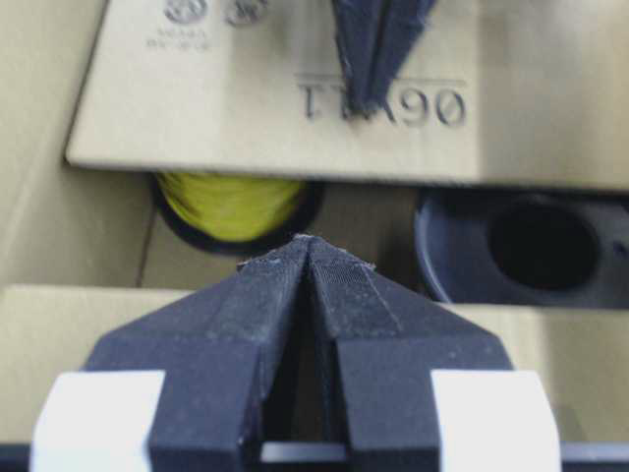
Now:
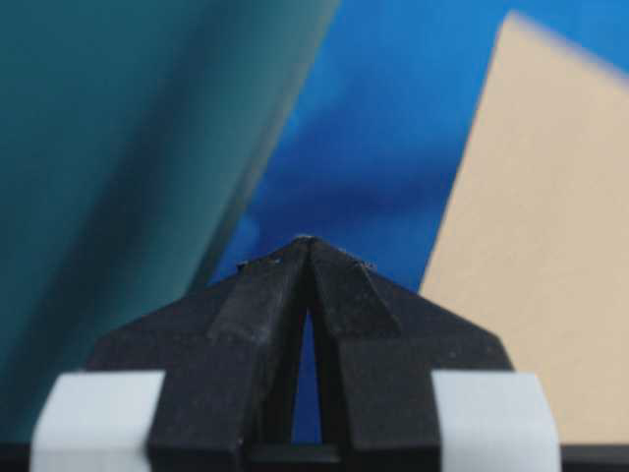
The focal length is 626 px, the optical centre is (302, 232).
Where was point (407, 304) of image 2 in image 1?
on the gripper
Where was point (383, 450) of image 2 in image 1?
on the gripper
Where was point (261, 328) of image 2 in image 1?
on the gripper
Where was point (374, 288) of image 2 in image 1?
on the gripper
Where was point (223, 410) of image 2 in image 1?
on the gripper
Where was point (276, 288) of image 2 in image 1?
on the gripper
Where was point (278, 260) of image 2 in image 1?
on the gripper
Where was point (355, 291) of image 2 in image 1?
on the gripper
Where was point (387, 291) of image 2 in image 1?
on the gripper
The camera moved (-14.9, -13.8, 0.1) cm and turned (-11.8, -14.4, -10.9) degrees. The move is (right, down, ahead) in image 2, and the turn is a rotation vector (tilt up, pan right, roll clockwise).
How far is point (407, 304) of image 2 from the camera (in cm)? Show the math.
In image 1: it moves with the camera, so can't triangulate
Depth by eye ≈ 9.0 cm
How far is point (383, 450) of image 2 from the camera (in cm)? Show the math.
In image 1: it moves with the camera, so can't triangulate
Depth by eye ≈ 6.0 cm
